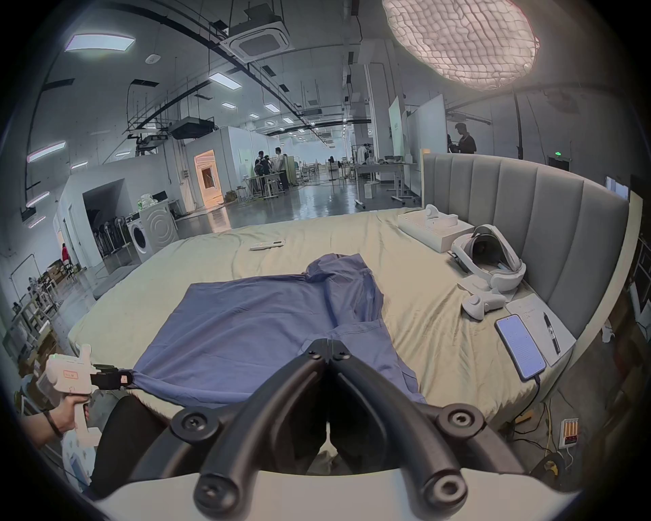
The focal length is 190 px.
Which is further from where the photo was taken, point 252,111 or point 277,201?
point 252,111

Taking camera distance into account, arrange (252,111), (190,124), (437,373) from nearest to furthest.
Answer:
(437,373), (190,124), (252,111)

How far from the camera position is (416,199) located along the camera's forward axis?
342.5 cm

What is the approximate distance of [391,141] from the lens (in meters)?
4.851

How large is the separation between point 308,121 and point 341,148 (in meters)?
1.656

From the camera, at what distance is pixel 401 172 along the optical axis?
3454 millimetres

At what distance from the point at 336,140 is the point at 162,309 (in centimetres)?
719.2

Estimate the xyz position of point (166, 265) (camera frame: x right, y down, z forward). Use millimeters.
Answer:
(-905, 24, 856)

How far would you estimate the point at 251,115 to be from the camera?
5.609m

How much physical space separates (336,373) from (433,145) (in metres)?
3.412

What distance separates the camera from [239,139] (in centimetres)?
585.9

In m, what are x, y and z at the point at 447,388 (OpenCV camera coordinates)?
(0.201, 0.210, 0.231)

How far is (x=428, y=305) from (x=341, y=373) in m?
0.415

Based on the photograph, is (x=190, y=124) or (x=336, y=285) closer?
(x=336, y=285)

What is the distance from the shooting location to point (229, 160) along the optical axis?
5979 millimetres

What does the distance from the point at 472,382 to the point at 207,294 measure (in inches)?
28.52

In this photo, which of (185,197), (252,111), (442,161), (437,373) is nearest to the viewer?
(437,373)

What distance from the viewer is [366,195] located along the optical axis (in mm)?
3810

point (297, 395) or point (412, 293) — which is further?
point (412, 293)

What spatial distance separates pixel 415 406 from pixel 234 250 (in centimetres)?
95.0

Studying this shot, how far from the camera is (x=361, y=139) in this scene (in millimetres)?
5837

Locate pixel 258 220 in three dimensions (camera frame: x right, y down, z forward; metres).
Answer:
(-1.264, -0.750, 3.445)

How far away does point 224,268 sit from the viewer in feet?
2.345
